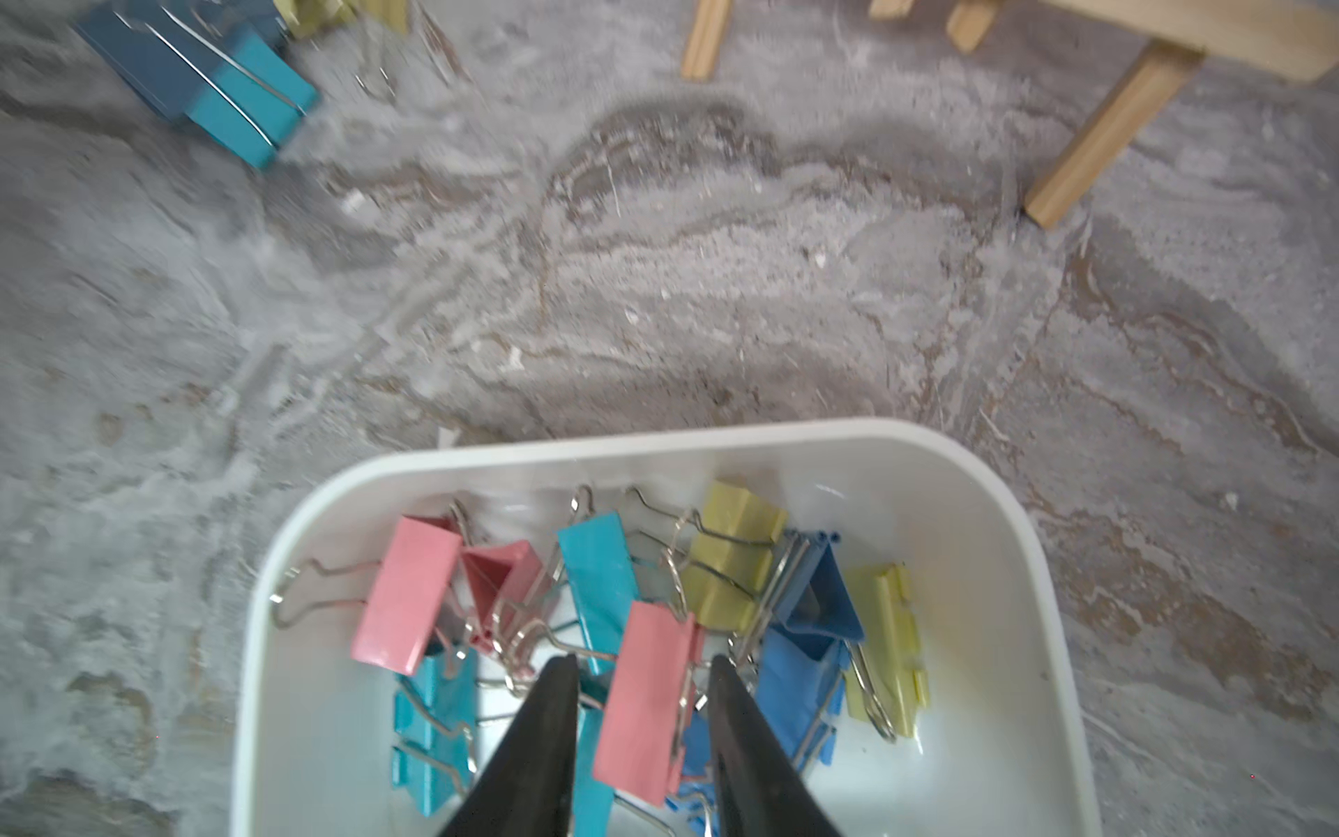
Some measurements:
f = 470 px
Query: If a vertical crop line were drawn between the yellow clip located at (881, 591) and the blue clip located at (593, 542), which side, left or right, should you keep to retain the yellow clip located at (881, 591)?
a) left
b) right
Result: b) right
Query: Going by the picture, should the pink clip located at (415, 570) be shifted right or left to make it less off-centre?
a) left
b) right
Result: b) right
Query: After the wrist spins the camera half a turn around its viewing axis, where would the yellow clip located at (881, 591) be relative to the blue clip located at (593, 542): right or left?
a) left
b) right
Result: a) left
